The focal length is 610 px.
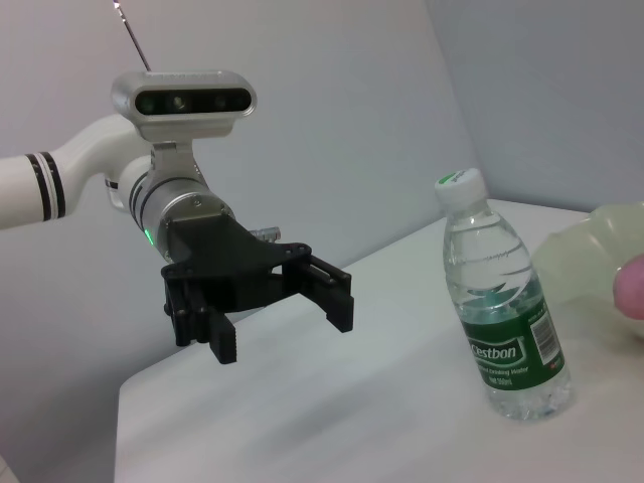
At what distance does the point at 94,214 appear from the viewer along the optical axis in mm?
788

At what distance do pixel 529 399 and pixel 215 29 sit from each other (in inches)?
23.61

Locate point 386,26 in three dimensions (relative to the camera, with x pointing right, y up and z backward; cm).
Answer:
(8.1, 30.3, -85.7)

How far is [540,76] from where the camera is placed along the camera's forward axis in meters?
0.705

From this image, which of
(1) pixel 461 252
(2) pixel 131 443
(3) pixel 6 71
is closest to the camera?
(1) pixel 461 252

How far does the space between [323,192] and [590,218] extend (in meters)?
0.395

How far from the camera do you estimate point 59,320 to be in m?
0.796

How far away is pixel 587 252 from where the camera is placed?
55.0 cm

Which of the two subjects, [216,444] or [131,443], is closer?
[216,444]

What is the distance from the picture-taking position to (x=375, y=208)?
90.9cm

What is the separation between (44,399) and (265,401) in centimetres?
37.2

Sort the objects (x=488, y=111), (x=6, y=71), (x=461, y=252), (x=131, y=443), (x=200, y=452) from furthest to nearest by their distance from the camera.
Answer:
(x=488, y=111) > (x=6, y=71) > (x=131, y=443) > (x=200, y=452) > (x=461, y=252)

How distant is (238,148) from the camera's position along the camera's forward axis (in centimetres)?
82.8

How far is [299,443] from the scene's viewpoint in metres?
0.514

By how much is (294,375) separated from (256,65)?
0.417m

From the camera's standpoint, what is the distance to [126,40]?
2.494ft

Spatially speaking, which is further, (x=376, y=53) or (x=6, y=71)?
(x=376, y=53)

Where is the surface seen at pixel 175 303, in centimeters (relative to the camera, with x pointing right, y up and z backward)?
(-8.6, -3.4, -34.4)

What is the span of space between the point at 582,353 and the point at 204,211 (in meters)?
0.307

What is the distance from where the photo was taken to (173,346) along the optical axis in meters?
0.852

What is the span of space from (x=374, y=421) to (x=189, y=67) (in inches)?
20.30

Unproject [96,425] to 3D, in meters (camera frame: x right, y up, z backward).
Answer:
(-0.316, -0.247, -0.835)

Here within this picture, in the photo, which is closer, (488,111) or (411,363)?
(411,363)
